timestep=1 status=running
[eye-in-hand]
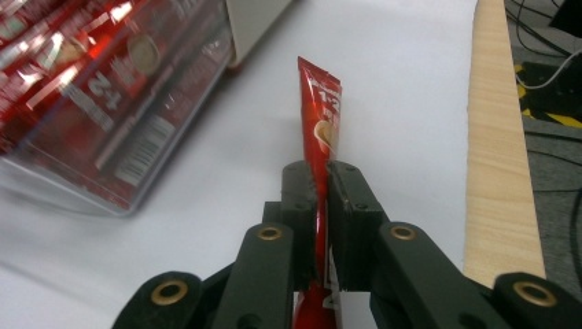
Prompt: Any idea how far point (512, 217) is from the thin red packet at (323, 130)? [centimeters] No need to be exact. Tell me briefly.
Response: 11 centimetres or so.

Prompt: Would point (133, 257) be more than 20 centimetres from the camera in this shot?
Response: No

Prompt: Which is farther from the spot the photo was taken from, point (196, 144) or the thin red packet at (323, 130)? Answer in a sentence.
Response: That's point (196, 144).

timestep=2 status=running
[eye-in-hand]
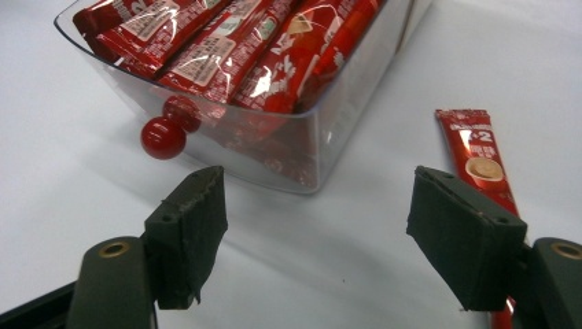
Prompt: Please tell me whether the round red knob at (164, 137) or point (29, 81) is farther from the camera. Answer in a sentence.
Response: Point (29, 81) is the farther one.

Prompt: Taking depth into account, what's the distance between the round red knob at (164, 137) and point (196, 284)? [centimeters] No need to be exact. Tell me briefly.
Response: Roughly 7 centimetres in a straight line.

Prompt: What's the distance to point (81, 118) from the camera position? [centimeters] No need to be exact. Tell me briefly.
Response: Depth: 18 centimetres.

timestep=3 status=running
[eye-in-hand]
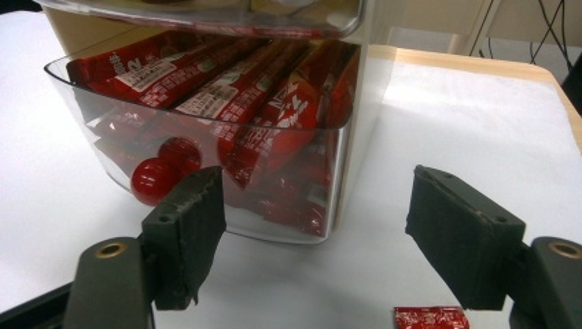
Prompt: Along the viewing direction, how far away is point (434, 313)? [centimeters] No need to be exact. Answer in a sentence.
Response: Point (434, 313) sits about 12 centimetres away.

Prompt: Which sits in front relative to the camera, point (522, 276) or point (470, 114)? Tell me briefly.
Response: Should be point (522, 276).

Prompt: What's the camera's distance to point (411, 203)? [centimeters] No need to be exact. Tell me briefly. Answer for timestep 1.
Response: 14 centimetres from the camera.

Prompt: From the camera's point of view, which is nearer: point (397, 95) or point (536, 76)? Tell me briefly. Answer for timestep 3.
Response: Should be point (397, 95).

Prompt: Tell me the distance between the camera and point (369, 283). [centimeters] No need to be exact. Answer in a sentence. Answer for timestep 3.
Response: It's roughly 14 centimetres from the lens.

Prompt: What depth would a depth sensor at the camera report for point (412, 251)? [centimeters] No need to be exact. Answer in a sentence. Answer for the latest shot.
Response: Its depth is about 15 centimetres.

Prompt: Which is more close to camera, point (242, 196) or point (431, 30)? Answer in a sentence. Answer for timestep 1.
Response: That's point (242, 196).

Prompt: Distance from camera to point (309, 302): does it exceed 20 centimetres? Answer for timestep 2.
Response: No

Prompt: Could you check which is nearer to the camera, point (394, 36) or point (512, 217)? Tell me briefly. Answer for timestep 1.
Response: Looks like point (512, 217).

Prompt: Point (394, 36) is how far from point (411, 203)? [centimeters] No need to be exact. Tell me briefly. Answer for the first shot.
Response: Roughly 15 centimetres in a straight line.

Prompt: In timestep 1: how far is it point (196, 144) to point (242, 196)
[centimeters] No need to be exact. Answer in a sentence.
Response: That's roughly 4 centimetres.

